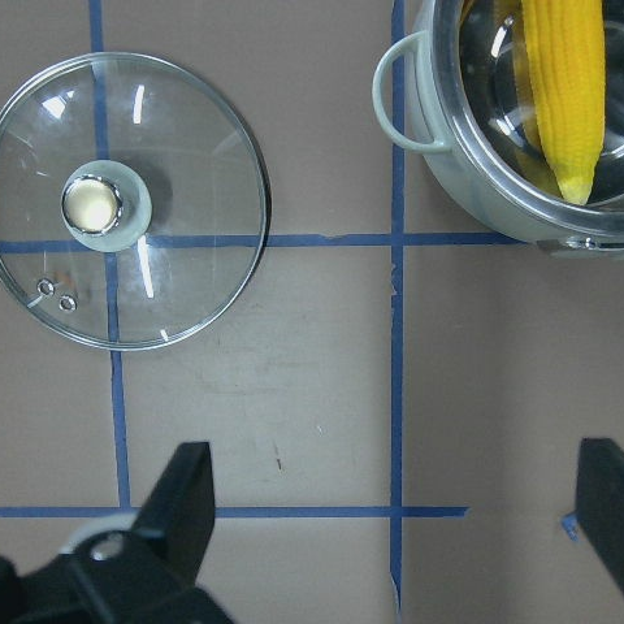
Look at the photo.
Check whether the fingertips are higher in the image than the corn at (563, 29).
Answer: No.
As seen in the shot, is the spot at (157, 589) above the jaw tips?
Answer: No.
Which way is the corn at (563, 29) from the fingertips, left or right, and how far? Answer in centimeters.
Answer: From here, 11.9cm right.
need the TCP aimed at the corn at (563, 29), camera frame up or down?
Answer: In the picture, up.
